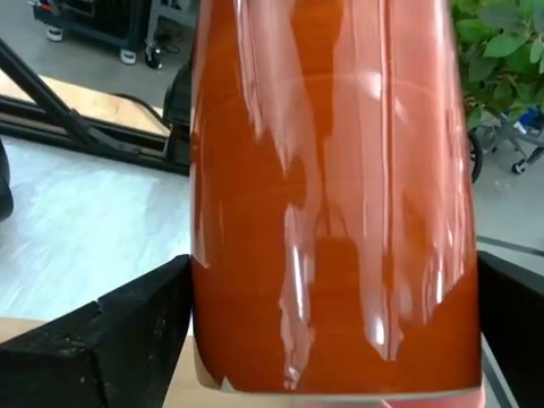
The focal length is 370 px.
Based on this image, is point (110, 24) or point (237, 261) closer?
point (237, 261)

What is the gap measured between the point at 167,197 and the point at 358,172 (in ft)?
1.651

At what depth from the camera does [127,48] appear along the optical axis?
241.7cm

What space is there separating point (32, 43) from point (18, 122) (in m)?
2.165

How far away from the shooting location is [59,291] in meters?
0.399

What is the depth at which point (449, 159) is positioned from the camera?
8.0 centimetres

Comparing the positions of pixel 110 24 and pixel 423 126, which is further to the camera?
pixel 110 24

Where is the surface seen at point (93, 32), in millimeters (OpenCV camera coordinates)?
(-1136, -1097, 2377)

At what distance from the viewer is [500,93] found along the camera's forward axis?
38.6 cm

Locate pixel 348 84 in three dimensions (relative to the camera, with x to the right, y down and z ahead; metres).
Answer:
(0.016, -0.025, 0.076)

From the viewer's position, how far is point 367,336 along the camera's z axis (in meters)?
0.071

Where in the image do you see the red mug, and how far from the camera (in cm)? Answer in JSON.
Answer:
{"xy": [336, 194], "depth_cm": 7.3}

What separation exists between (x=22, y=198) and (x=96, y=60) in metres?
2.222

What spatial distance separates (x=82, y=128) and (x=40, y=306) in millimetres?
264

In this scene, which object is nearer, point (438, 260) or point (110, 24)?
point (438, 260)

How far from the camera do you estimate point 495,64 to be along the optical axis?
1.198 ft

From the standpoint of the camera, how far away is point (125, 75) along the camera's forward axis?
2329mm

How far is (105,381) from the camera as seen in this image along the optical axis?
0.064 metres
